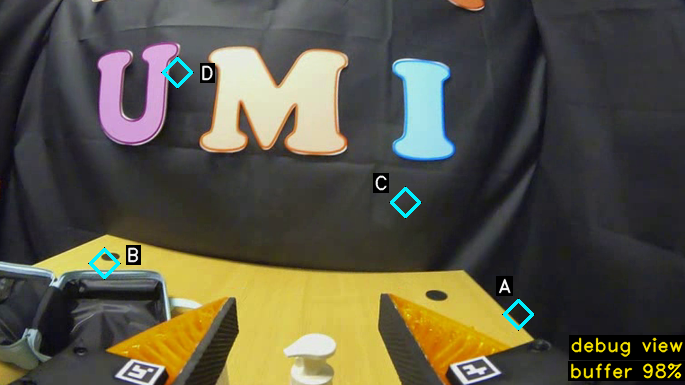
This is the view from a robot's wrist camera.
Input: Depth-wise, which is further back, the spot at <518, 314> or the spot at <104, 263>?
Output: The spot at <518, 314> is more distant.
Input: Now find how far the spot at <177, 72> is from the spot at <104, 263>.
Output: Approximately 624 mm.
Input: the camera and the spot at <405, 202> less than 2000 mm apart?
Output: yes
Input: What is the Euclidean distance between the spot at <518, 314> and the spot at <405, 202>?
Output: Roughly 593 mm in a straight line.
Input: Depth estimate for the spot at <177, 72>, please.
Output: Roughly 603 mm from the viewpoint.
